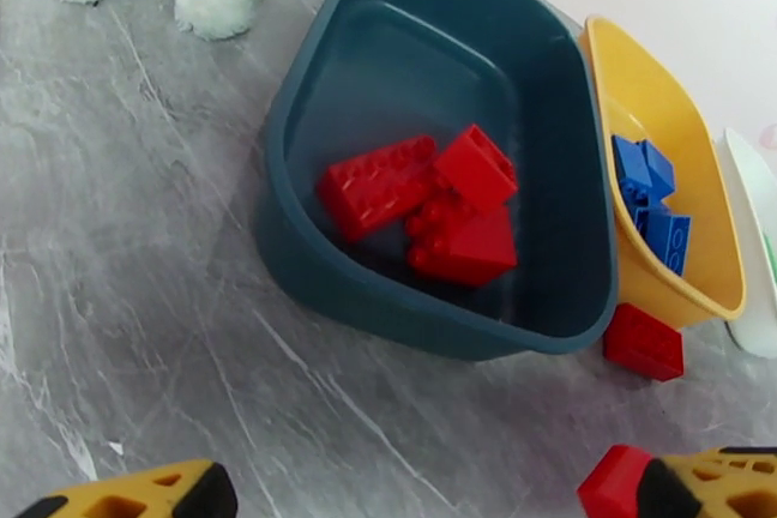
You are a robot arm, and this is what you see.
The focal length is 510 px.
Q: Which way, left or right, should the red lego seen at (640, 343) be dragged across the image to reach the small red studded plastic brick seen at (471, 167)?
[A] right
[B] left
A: B
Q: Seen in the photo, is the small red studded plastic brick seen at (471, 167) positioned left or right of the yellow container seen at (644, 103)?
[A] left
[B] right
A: A
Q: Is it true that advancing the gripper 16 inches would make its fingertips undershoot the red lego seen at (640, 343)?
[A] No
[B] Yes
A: A
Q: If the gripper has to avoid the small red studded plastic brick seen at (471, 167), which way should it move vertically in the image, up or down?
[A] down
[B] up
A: A
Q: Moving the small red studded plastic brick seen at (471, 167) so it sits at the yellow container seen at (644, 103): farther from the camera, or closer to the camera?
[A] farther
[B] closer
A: A
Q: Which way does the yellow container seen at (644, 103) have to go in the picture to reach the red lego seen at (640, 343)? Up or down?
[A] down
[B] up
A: A
